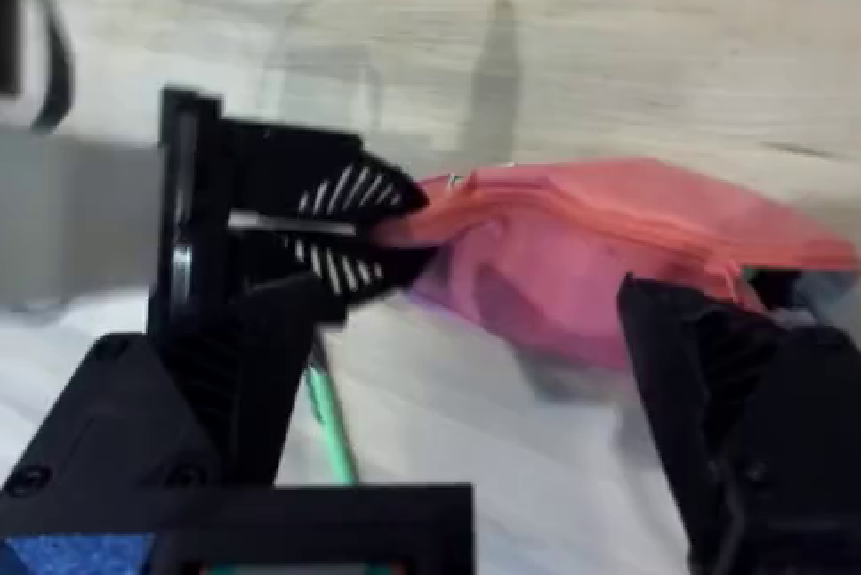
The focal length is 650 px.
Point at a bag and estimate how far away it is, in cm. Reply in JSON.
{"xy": [634, 246], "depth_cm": 25.3}
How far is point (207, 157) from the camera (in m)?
0.243
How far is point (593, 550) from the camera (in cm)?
33.8
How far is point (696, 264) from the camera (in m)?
0.240
